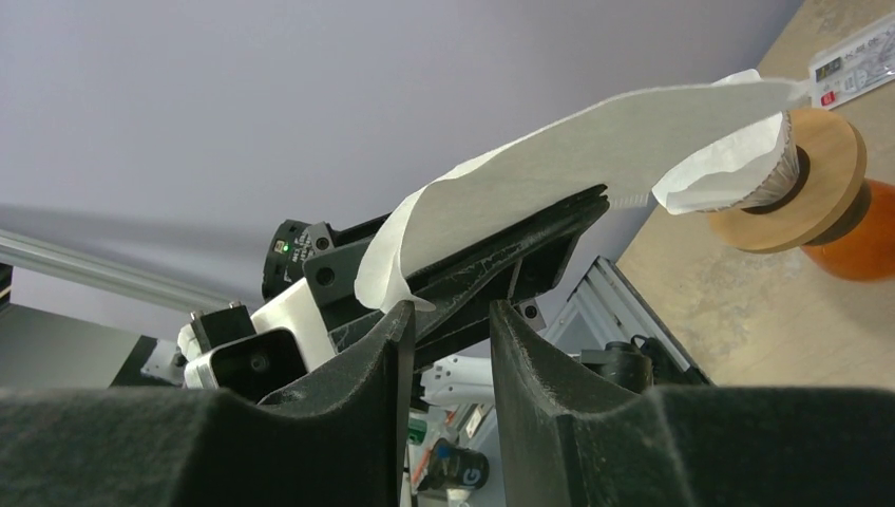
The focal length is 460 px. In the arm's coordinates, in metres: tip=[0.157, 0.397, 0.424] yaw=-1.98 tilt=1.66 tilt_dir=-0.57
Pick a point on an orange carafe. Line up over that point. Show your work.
Orange carafe: pixel (856, 258)
Where the gripper would land: right of the picture
Offset right in the picture ~ 0.035 m (as if seen from straight overhead; perspective puts the point's pixel left of the landing spot)
Offset up in the picture ~ 0.194 m
Picture right, in the arm's axes = (cos(yaw), sin(yaw)) = (cos(-1.98), sin(-1.98)) = (-0.398, -0.917)
Picture up, in the arm's axes = (-sin(yaw), cos(yaw)) = (0.917, -0.398)
Move = offset right * picture right + offset up * picture up = 0.035 * (-0.398, -0.917) + 0.194 * (0.917, -0.398) = (0.164, -0.109) m
New position = tip + move = (0.157, 0.397) + (0.164, -0.109) = (0.321, 0.288) m
Distance to move = sqrt(0.164**2 + (-0.109)**2) = 0.197 m
Lined up before moving (within 0.02 m)? 0.197 >= 0.02, so no
